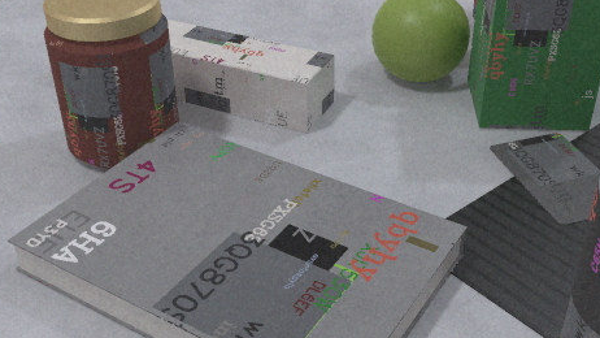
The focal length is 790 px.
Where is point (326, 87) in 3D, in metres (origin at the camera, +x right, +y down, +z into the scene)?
(0.018, -0.056, 0.545)

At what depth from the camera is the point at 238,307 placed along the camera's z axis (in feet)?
1.220

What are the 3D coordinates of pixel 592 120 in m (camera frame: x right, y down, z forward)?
(0.204, -0.034, 0.543)

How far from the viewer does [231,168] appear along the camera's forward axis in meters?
0.464

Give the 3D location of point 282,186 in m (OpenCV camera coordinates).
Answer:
(-0.010, 0.010, 0.449)

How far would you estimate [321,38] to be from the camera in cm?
65.1

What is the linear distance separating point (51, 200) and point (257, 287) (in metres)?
0.164

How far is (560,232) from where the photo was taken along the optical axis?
1.458ft

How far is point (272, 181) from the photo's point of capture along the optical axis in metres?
0.453

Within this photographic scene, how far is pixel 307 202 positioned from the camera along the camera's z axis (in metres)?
0.436

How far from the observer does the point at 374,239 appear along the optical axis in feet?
1.344

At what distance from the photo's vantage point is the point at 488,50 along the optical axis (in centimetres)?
50.2

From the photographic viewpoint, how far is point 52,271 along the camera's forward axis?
0.406 meters
